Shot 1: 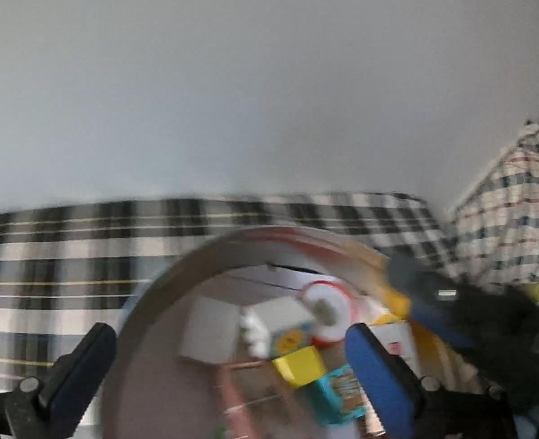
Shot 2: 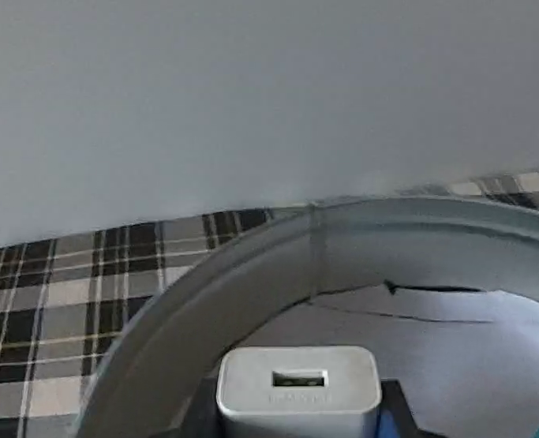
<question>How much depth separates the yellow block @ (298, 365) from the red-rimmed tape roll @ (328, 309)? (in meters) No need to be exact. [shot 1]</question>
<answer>~0.06 metres</answer>
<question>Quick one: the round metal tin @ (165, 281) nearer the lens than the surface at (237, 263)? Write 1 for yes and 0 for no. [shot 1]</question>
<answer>1</answer>
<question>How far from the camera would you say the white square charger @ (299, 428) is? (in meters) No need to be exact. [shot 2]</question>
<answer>~0.10 metres</answer>
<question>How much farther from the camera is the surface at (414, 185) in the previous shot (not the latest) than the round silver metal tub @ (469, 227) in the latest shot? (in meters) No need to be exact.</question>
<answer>0.21 metres</answer>
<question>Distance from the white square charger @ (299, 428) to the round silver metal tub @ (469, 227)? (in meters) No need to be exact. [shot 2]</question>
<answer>~0.16 metres</answer>
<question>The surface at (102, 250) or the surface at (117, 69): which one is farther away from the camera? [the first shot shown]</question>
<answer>the surface at (102, 250)</answer>
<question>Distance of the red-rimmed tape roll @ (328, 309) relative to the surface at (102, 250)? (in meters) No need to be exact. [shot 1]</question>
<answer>~0.21 metres</answer>
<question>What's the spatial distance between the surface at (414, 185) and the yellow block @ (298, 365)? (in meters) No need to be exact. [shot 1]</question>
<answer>~0.38 metres</answer>
